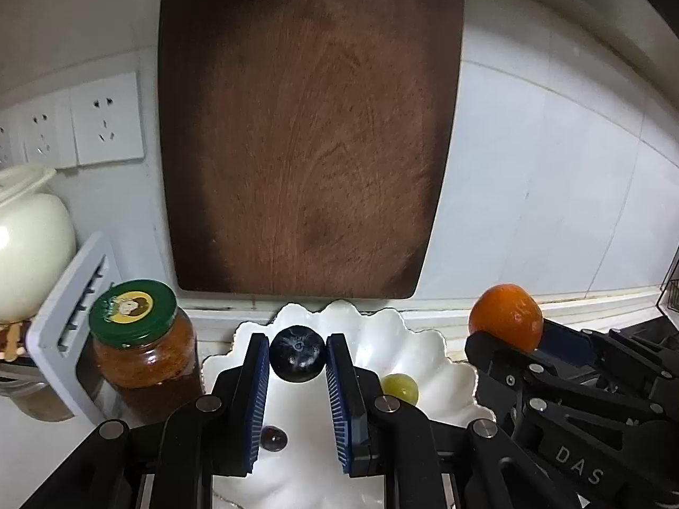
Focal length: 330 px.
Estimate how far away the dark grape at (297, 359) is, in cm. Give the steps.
True size ~ 2.2 cm
Edge pixels: (297, 325), (297, 382)
Apparent size = 382 - 325 = 57 px
Depth = focal length * true size / apparent size = 330 * 2.2 / 57 = 12.7 cm
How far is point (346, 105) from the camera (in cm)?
25.3
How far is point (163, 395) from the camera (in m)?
0.256
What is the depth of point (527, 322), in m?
0.133
